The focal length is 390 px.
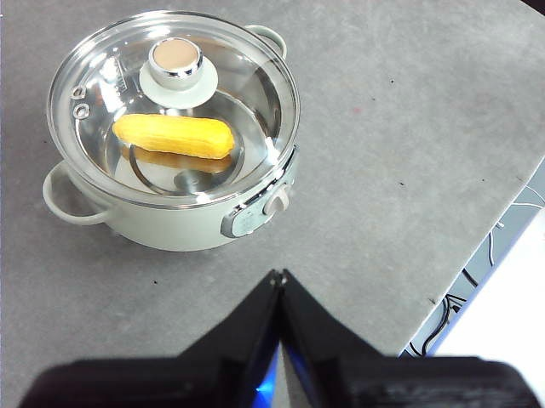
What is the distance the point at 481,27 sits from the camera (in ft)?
2.307

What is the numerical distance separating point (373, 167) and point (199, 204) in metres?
0.293

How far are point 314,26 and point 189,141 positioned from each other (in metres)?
0.359

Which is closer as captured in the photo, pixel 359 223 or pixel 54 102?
pixel 54 102

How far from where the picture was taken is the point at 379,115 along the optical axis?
0.589 m

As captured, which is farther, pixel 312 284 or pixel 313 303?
pixel 312 284

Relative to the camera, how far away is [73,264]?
0.441 m

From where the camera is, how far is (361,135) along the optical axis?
0.568 metres

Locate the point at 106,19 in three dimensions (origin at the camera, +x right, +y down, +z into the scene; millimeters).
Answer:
(-266, -287, 602)

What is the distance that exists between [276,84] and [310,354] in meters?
0.381

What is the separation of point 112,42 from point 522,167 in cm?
57.4

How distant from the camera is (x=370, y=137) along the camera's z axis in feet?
1.868

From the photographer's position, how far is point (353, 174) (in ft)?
1.767

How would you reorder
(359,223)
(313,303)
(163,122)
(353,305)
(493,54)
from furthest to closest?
(493,54)
(359,223)
(353,305)
(163,122)
(313,303)

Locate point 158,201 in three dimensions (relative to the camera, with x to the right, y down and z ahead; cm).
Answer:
(-10.5, -0.2, 34.0)

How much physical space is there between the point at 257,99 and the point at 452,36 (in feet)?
1.414

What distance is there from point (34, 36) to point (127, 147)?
0.290 meters

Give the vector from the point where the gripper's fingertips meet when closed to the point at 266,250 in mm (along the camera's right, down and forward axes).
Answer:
(-16, 30, 344)

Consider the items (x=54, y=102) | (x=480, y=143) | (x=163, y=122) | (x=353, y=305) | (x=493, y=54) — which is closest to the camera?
(x=54, y=102)

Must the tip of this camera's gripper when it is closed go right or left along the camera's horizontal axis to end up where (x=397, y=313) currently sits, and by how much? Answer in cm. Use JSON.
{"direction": "right", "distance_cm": 14.1}

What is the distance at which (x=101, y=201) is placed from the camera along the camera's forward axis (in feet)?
1.151

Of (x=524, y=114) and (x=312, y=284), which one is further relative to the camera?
(x=524, y=114)

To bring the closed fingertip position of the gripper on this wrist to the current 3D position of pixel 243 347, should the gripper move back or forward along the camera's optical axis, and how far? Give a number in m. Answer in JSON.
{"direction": "back", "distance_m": 0.051}

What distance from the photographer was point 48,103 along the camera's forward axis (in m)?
0.362

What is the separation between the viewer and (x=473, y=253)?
1.653 feet

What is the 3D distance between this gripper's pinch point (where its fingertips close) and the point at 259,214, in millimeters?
269

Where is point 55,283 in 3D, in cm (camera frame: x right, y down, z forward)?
(-24.7, 8.8, 43.0)
